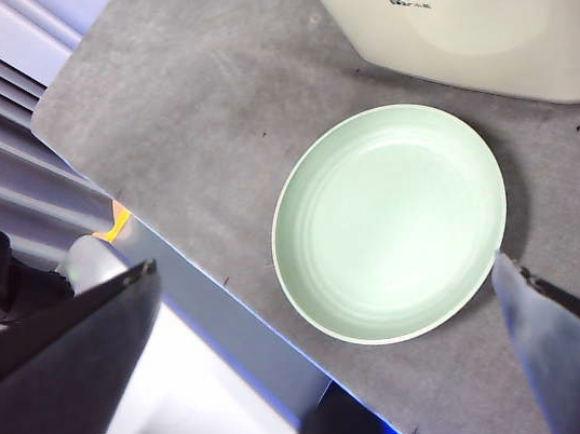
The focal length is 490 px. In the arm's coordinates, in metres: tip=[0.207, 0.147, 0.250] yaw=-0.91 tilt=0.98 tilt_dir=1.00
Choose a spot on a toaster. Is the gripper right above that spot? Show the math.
Toaster: pixel (486, 9)
Going straight down, the gripper lands at: (490, 384)
Gap right in the image ≈ 0.051 m
Gap up in the image ≈ 0.191 m
Image right, in the arm's axes = (cos(yaw), sin(yaw)) = (cos(-0.91), sin(-0.91)) = (0.614, -0.790)
Image up, in the arm's axes = (-sin(yaw), cos(yaw)) = (0.790, 0.614)
Move = gap right × image right + gap up × image up = 0.051 × (0.614, -0.790) + 0.191 × (0.790, 0.614) = (0.182, 0.077) m
Target = tip + move = (0.207, 0.147) + (0.182, 0.077) = (0.389, 0.224) m
Length of the move = √(0.182² + 0.077²) = 0.198 m
Lined up (within 0.02 m)? 0.198 ≥ 0.02, so no
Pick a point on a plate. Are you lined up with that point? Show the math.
Plate: pixel (389, 218)
Going straight down, the gripper lands at: (490, 384)
Gap right in the image ≈ -0.059 m
Gap up in the image ≈ 0.127 m
Image right, in the arm's axes = (cos(yaw), sin(yaw)) = (cos(-0.91), sin(-0.91)) = (0.614, -0.790)
Image up, in the arm's axes = (-sin(yaw), cos(yaw)) = (0.790, 0.614)
Move = gap right × image right + gap up × image up = -0.059 × (0.614, -0.790) + 0.127 × (0.790, 0.614) = (0.064, 0.125) m
Target = tip + move = (0.207, 0.147) + (0.064, 0.125) = (0.271, 0.272) m
Length of the move = √(0.064² + 0.125²) = 0.140 m
Lined up (within 0.02 m)? 0.140 ≥ 0.02, so no
